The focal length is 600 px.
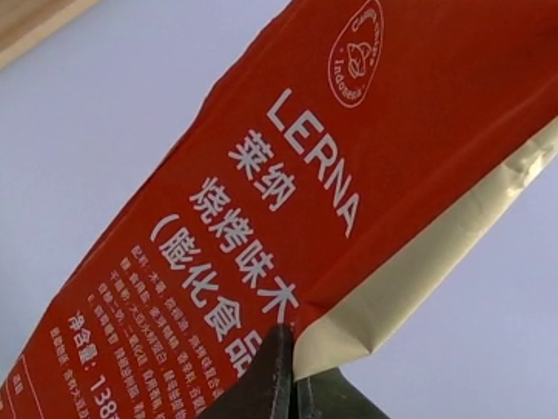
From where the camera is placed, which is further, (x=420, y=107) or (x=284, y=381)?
(x=420, y=107)

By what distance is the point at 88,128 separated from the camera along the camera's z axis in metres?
0.85

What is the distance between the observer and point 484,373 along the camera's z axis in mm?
732

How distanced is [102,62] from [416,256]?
2.702 ft

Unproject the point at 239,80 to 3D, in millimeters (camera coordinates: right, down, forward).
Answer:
(-10, -35, 168)

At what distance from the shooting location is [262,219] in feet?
0.50

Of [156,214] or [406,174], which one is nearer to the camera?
[406,174]

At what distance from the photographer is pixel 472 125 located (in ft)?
0.39

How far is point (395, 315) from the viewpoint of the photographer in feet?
0.39

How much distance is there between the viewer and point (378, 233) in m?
0.12

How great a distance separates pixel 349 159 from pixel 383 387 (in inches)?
26.06

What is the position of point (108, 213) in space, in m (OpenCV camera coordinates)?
(-0.230, 0.006, 0.831)

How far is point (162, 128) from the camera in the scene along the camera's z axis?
0.84m

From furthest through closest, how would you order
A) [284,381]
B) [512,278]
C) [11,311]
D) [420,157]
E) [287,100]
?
[11,311] → [512,278] → [287,100] → [420,157] → [284,381]

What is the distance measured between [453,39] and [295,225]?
54mm

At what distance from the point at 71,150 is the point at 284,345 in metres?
0.79

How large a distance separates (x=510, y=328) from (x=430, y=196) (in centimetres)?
69.1

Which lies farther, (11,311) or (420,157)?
(11,311)

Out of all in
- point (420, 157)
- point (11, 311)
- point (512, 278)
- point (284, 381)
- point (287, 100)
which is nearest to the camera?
point (284, 381)

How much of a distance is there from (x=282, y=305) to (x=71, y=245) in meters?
0.75

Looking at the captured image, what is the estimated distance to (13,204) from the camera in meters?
0.85

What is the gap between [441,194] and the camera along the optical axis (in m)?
0.12

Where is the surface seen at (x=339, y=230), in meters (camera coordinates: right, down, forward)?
(0.014, 0.005, 0.136)
